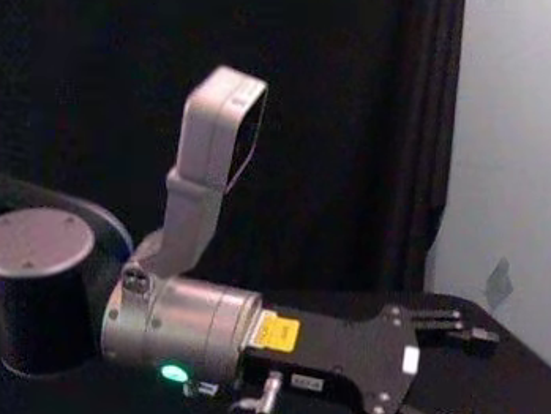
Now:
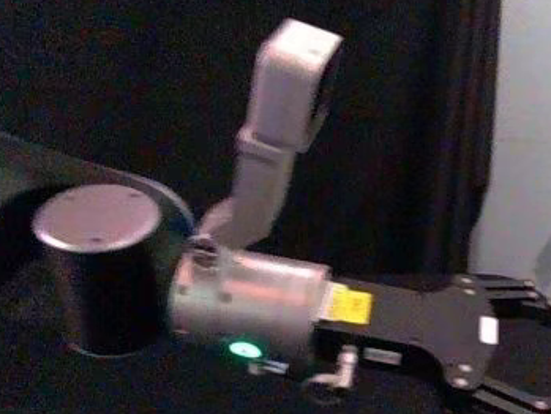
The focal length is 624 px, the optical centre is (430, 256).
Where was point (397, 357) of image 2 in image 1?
[320, 384]
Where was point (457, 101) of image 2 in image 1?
[415, 124]
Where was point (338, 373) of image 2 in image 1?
[262, 399]
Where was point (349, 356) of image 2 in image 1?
[275, 382]
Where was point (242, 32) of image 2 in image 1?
[204, 49]
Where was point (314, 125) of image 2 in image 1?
[239, 167]
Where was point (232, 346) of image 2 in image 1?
[163, 369]
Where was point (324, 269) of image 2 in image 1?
[254, 296]
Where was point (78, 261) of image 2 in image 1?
[9, 286]
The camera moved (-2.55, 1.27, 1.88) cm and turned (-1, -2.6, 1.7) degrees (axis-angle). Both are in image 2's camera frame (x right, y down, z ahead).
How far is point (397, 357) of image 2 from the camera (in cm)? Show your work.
Same point in image 1: (320, 384)
Lens distortion: small
With the camera's turn undone = (320, 384) rotated by (1, 2.6, -1.7) degrees = (353, 375)
Parallax in x = 353 - 397 = -44 px
Pixels from centre = 353 - 430 = -77 px
Depth = (focal length * move right - pixels from centre * move ahead) / parallax = (624 * (-2.55) - (-77) * 1.88) / (-44) = (-1591.2 - (-144.76)) / (-44) = -1446.44 / (-44) = 32.9 cm
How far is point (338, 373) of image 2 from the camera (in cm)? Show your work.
Same point in image 1: (262, 399)
Lens distortion: small
With the camera's turn undone = (262, 399) rotated by (1, 2.6, -1.7) degrees = (297, 391)
Parallax in x = 297 - 338 = -41 px
Pixels from centre = 297 - 430 = -133 px
Depth = (focal length * move right - pixels from centre * move ahead) / parallax = (624 * (-2.55) - (-133) * 1.88) / (-41) = (-1591.2 - (-250.04)) / (-41) = -1341.16 / (-41) = 32.7 cm
